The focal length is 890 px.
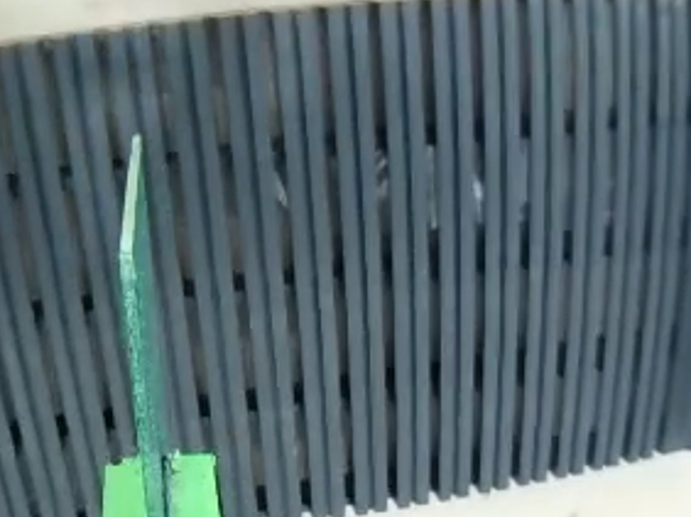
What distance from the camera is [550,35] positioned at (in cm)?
27.0

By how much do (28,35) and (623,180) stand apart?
19.8cm

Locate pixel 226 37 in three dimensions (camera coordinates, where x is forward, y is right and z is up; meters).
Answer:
(0.247, -0.033, 0.063)

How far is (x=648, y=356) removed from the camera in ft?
1.040

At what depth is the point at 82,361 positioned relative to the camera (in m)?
0.268

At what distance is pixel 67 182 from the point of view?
252mm

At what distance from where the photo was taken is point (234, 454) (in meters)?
0.293

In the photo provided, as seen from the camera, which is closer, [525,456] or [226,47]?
[226,47]

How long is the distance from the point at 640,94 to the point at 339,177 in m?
0.106

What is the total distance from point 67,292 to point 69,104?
0.191ft

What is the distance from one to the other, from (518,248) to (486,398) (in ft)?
0.179

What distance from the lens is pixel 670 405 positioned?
0.329m

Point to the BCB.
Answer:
(143,317)

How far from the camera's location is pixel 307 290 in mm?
278

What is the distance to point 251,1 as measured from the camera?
0.265m

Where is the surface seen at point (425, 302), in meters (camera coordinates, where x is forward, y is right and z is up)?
(0.288, 0.026, -0.014)

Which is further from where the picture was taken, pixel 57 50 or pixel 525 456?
pixel 525 456

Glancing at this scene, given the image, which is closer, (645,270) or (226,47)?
(226,47)
